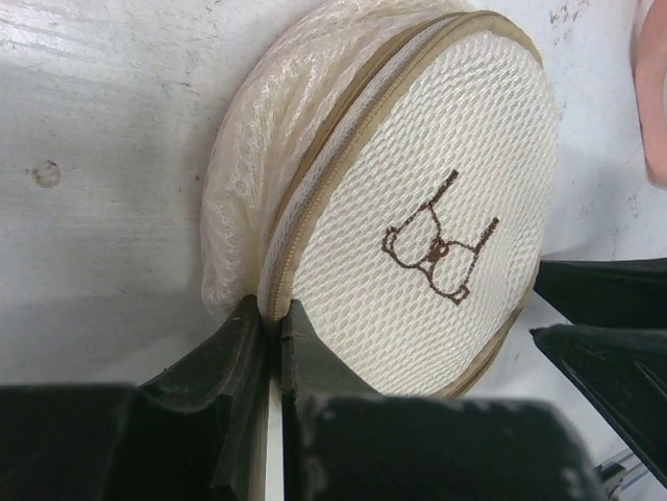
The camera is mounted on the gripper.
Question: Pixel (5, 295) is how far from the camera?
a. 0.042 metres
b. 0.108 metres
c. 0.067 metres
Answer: b. 0.108 metres

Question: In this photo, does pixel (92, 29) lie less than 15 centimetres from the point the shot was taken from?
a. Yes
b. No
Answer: a. Yes

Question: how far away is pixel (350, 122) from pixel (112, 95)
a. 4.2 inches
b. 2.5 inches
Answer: b. 2.5 inches

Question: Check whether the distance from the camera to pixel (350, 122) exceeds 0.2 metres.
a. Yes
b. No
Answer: b. No

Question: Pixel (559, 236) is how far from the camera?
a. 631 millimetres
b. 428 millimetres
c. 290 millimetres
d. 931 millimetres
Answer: c. 290 millimetres

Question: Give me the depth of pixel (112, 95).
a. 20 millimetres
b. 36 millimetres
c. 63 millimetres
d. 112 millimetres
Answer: d. 112 millimetres

